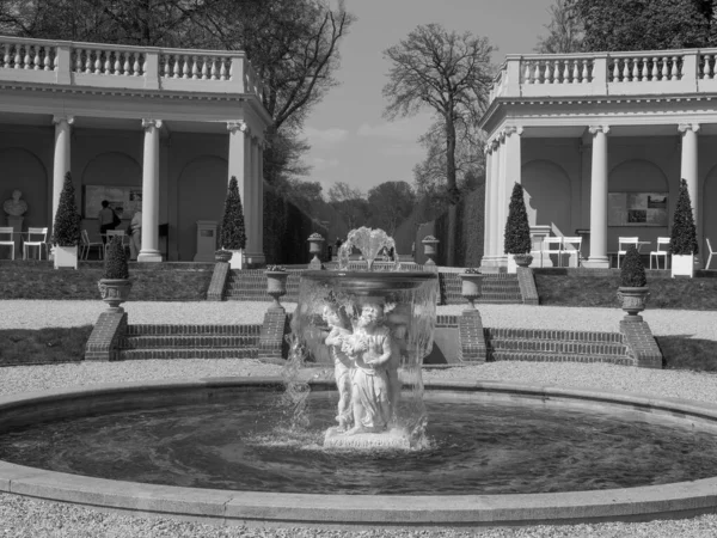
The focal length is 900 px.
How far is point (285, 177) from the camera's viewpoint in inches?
2596

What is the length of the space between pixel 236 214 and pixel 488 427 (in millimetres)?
18312

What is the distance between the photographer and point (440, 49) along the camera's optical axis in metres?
52.6

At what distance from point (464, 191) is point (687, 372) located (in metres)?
43.0

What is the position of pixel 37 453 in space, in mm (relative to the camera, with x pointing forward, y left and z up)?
(8406, 2995, -1723)

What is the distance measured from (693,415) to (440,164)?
49.0 meters

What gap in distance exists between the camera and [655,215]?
106 ft

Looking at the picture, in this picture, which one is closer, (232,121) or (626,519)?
(626,519)

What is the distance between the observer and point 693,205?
28.5 meters

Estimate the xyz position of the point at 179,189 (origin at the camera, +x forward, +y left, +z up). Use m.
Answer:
(33.72, 6.69, 2.98)

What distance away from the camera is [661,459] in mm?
8547

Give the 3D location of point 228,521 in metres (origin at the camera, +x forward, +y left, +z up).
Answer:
(5.77, 0.83, -1.62)

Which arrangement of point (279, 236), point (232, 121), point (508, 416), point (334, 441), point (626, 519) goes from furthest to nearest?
1. point (279, 236)
2. point (232, 121)
3. point (508, 416)
4. point (334, 441)
5. point (626, 519)

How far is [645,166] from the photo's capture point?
3266 cm

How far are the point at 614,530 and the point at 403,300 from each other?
12.0 feet

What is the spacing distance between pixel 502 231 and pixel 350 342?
22291 millimetres

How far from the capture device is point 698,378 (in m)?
14.5

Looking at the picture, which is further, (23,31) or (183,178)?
(23,31)

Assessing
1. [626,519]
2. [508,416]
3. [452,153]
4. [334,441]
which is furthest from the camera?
[452,153]

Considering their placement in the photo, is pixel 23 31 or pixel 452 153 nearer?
pixel 23 31

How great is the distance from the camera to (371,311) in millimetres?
8742

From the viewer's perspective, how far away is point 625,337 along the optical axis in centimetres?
1644

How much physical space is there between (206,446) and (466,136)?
4597 centimetres
